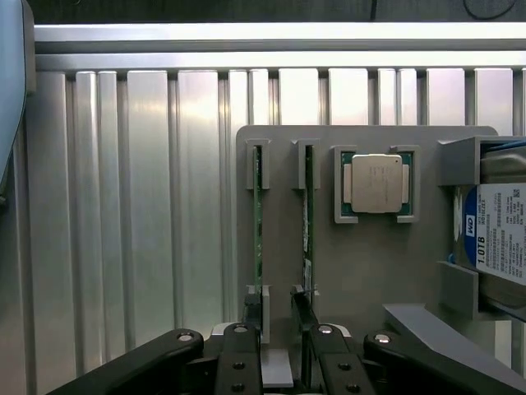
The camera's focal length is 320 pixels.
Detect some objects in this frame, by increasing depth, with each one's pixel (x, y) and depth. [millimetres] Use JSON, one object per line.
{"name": "green RAM stick", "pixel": [257, 169], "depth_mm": 229}
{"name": "green RAM stick", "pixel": [308, 193], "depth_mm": 232}
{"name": "CPU processor", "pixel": [375, 183], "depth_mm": 238}

